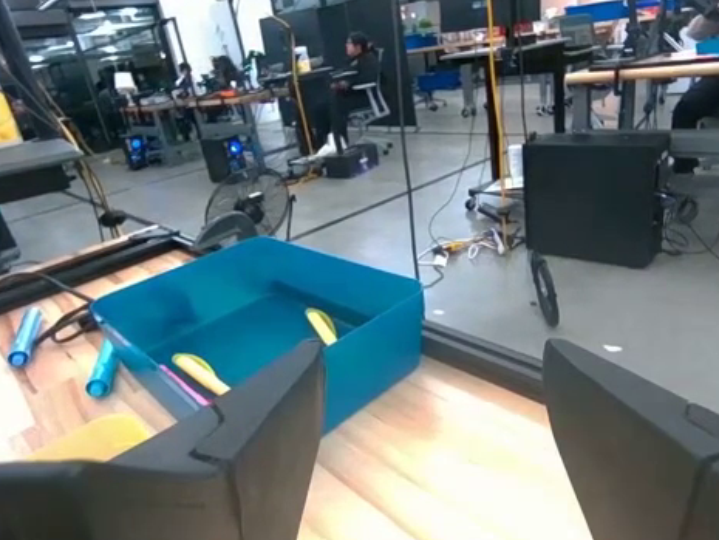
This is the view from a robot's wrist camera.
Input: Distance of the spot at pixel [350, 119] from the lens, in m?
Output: 5.290 m.
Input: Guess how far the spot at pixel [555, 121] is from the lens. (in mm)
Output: 2851 mm.
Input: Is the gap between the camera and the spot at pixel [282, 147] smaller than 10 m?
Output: Yes.
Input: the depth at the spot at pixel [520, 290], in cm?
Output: 228.4 cm.
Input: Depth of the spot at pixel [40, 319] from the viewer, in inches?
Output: 23.8 in.
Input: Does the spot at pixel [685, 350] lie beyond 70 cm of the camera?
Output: Yes.
